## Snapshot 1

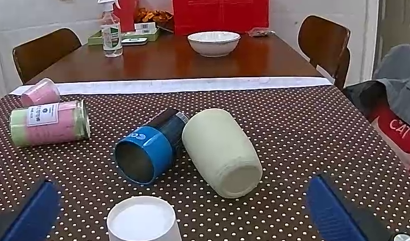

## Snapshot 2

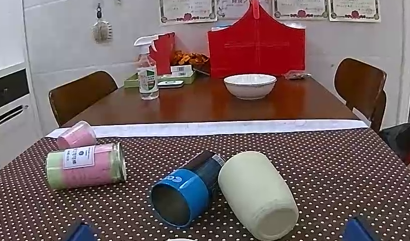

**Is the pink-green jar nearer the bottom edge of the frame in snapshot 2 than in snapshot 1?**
yes

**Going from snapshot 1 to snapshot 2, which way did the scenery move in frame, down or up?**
down

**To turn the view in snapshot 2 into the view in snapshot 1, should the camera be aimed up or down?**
down

